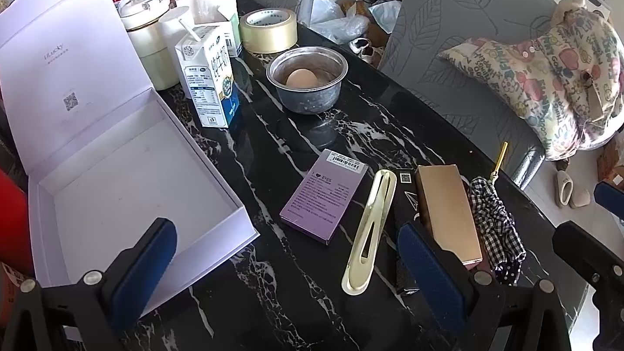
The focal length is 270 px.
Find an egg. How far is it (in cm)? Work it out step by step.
Location: (307, 78)
Edges: (287, 79), (317, 79)
Size in the image = 317 - 287 = 30 px
Real size ≈ 3.9 cm
Distance = focal length · real size / size in the image = 270 · 3.9 / 30 = 35.1 cm
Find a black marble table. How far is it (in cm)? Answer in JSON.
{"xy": [286, 318], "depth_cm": 18.5}
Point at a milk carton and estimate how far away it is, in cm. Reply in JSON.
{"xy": [209, 78], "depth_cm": 27.5}
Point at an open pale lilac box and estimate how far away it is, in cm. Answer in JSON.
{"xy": [128, 196], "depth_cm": 26.9}
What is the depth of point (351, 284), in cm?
18.0
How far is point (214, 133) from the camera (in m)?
0.328
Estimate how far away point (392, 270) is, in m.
0.203
